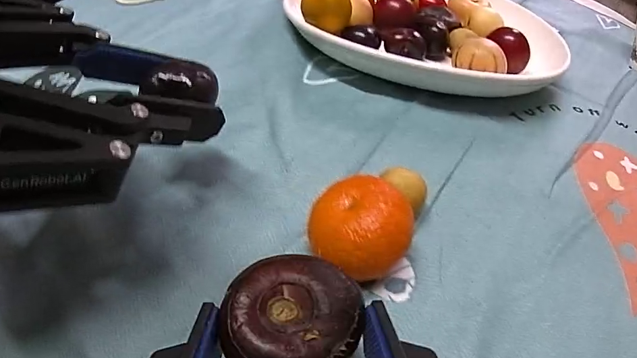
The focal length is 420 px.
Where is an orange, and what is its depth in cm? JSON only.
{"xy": [362, 220], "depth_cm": 16.0}
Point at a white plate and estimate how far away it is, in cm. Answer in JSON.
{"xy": [550, 55], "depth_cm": 29.2}
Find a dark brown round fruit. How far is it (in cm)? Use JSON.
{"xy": [291, 323], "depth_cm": 10.8}
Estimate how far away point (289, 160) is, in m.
0.225
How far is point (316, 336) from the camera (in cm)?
10.6
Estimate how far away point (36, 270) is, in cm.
16.9
